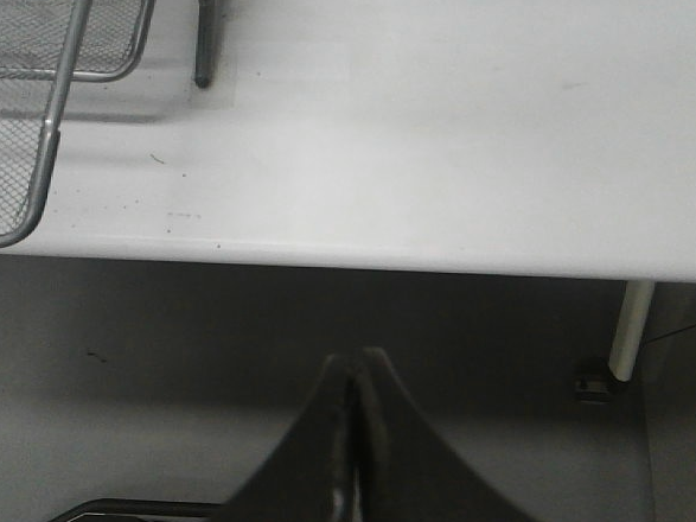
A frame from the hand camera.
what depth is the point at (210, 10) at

About 0.385 m.

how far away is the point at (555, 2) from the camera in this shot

About 0.398 m.

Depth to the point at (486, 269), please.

About 0.349 m.

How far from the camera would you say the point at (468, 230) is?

About 0.352 m.

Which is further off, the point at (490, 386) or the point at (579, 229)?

The point at (490, 386).

